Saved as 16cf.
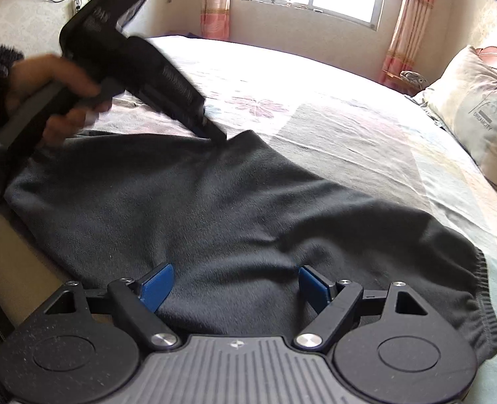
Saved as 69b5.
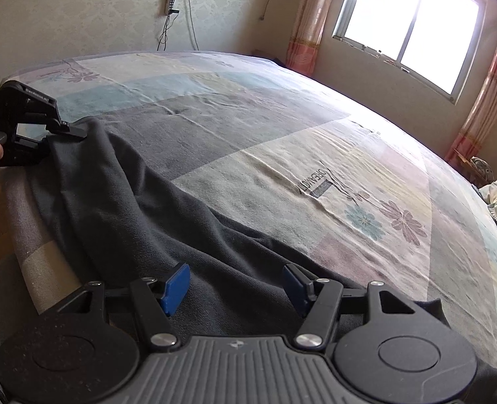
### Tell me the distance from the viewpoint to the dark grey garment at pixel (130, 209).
Relative to the camera, the dark grey garment at pixel (130, 209) sits at a depth of 18.5 cm.

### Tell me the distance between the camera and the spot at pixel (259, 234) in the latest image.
As far as I can tell, the spot at pixel (259, 234) in the latest image is 24.6 cm from the camera.

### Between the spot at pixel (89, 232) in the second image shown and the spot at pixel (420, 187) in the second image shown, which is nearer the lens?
Comparing how far the spot at pixel (420, 187) in the second image shown and the spot at pixel (89, 232) in the second image shown are from the camera, the nearer is the spot at pixel (89, 232) in the second image shown.

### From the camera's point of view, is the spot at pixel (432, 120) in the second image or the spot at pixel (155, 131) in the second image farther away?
Of the spot at pixel (155, 131) in the second image and the spot at pixel (432, 120) in the second image, the more remote from the camera is the spot at pixel (432, 120) in the second image.

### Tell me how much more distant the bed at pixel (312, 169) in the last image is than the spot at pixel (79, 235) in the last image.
The bed at pixel (312, 169) in the last image is more remote from the camera than the spot at pixel (79, 235) in the last image by 22.4 cm.

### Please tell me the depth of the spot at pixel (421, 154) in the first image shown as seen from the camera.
The distance from the camera to the spot at pixel (421, 154) in the first image shown is 41.4 cm.

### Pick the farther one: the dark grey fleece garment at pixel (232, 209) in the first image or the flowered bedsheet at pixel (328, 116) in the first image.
Of the pair the dark grey fleece garment at pixel (232, 209) in the first image and the flowered bedsheet at pixel (328, 116) in the first image, the one farther out is the flowered bedsheet.

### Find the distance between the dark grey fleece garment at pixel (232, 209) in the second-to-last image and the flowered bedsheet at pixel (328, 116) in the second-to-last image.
The distance separating the dark grey fleece garment at pixel (232, 209) in the second-to-last image and the flowered bedsheet at pixel (328, 116) in the second-to-last image is roughly 33.8 cm.

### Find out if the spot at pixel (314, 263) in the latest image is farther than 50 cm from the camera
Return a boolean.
False

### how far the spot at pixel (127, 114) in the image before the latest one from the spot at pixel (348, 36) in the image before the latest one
In the real scene, the spot at pixel (127, 114) in the image before the latest one and the spot at pixel (348, 36) in the image before the latest one are separated by 243.3 cm, point to point.

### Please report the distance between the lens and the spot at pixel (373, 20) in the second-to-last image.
The depth at the spot at pixel (373, 20) in the second-to-last image is 168.6 cm.

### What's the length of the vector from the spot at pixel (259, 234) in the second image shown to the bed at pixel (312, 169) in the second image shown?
The distance of the spot at pixel (259, 234) in the second image shown from the bed at pixel (312, 169) in the second image shown is about 20.0 cm.

